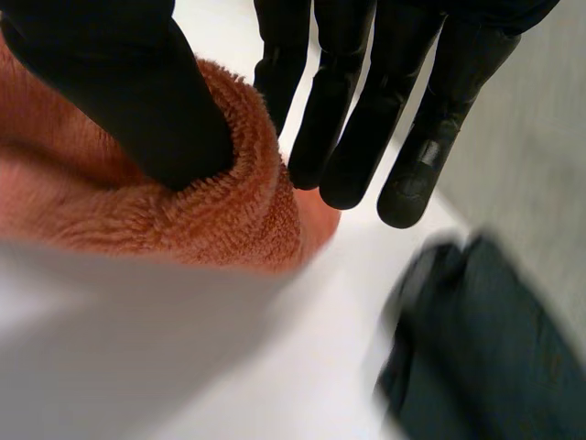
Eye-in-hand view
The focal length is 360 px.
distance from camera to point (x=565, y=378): 0.265 m
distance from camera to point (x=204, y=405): 0.162 m
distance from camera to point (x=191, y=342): 0.176 m
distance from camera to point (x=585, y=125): 0.516 m
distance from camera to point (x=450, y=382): 0.240 m
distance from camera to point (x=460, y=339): 0.251 m
